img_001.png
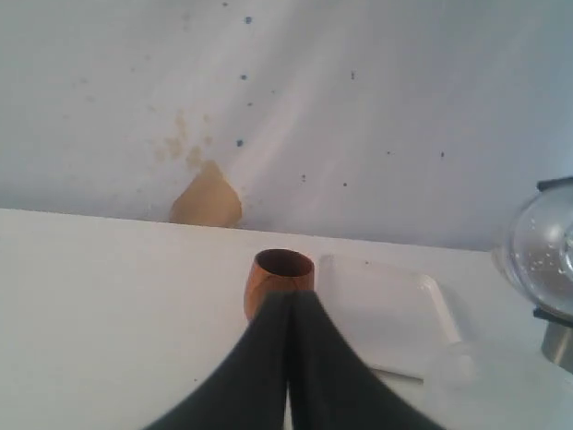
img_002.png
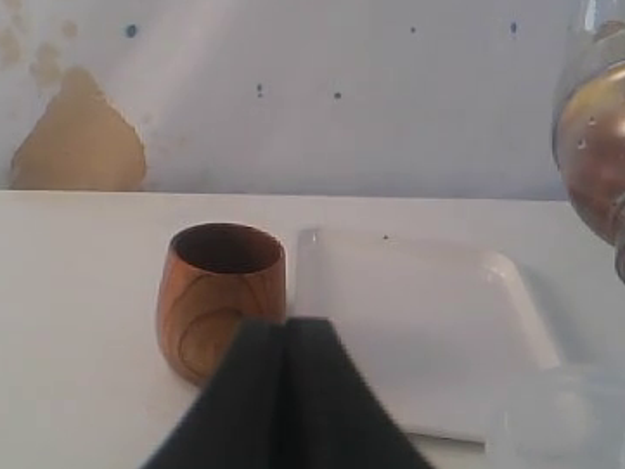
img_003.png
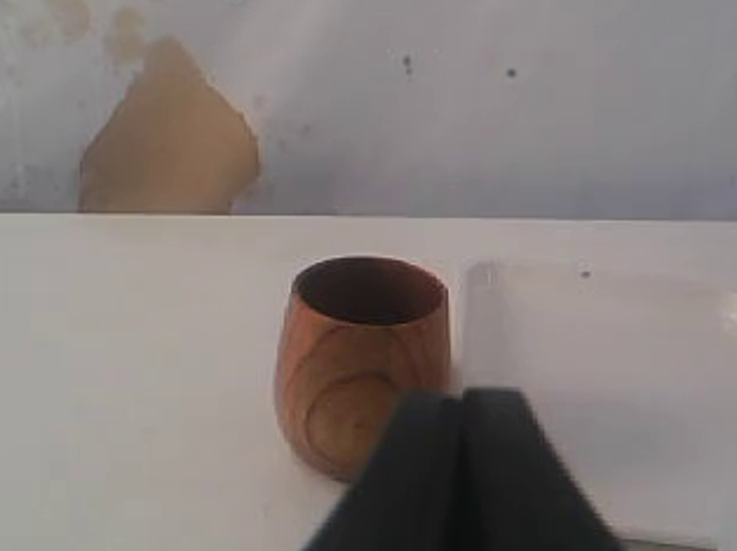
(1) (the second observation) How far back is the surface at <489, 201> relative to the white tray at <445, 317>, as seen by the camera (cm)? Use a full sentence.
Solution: Relative to the camera, the surface at <489, 201> is deeper than the white tray at <445, 317> by 18 centimeters.
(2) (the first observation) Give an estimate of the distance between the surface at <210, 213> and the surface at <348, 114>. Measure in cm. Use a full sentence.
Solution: A straight line from the surface at <210, 213> to the surface at <348, 114> would be 24 centimeters long.
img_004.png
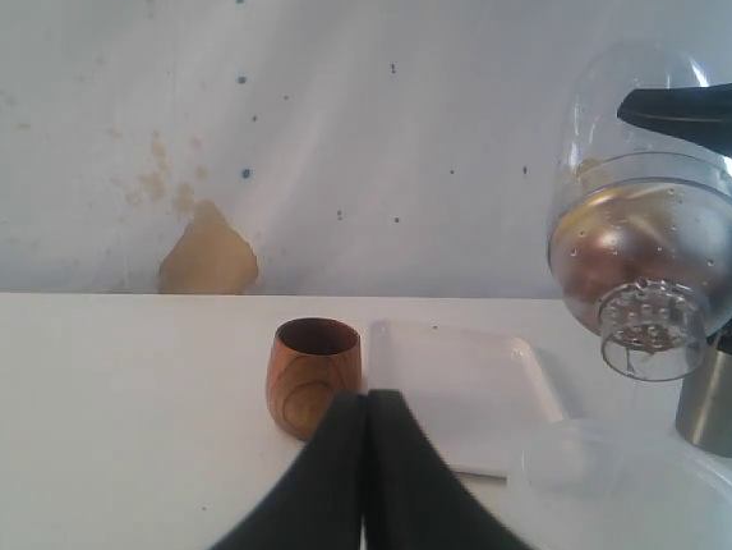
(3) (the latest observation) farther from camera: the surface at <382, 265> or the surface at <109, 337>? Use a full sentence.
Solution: Between the surface at <382, 265> and the surface at <109, 337>, the one lying at greater depth is the surface at <382, 265>.
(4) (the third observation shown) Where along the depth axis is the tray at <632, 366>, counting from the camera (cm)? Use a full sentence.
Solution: Along the camera's viewing axis, the tray at <632, 366> is 51 centimeters out.
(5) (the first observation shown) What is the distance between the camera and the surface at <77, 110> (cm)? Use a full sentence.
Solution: The camera's distance to the surface at <77, 110> comes out to 57 centimeters.
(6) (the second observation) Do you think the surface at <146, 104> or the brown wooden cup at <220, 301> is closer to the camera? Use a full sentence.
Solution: Of the surface at <146, 104> and the brown wooden cup at <220, 301>, the lower depth value goes to the brown wooden cup at <220, 301>.
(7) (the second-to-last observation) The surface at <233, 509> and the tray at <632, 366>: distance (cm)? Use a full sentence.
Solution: The actual distance between the surface at <233, 509> and the tray at <632, 366> is close to 20 centimeters.
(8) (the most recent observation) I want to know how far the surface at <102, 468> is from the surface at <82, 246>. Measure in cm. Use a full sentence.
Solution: The actual distance between the surface at <102, 468> and the surface at <82, 246> is close to 29 centimeters.
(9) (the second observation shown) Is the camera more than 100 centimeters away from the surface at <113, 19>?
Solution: No
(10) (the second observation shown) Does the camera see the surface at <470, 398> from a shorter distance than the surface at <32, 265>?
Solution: Yes
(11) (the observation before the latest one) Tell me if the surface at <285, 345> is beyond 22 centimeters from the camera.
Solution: Yes
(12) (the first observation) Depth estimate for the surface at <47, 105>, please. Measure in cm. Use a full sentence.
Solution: In camera coordinates, the surface at <47, 105> has a depth of 56 centimeters.
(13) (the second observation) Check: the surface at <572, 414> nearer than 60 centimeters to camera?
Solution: Yes
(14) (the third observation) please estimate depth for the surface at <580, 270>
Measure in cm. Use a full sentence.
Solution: From the lens, the surface at <580, 270> is about 60 centimeters away.
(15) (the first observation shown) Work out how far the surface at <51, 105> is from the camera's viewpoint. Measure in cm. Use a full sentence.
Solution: Seen from the camera, the surface at <51, 105> lies at a depth of 56 centimeters.
